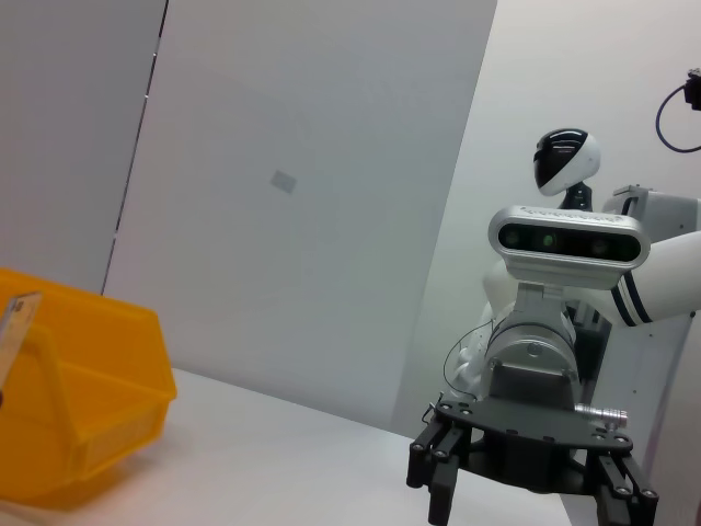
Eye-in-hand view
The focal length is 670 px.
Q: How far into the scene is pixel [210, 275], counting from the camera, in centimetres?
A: 83.5 cm.
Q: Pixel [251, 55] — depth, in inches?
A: 32.3 in.
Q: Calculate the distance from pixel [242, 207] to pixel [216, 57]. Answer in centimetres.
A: 18.7 cm.
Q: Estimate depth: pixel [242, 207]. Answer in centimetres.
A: 82.8 cm.
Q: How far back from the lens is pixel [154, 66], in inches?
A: 32.8 in.
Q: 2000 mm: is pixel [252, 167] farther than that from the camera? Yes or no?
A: No.
